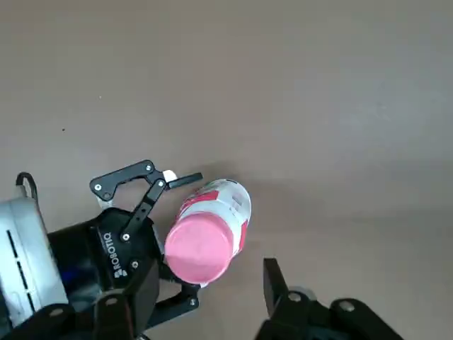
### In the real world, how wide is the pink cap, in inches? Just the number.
1.5

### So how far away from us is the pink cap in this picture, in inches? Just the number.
6.2

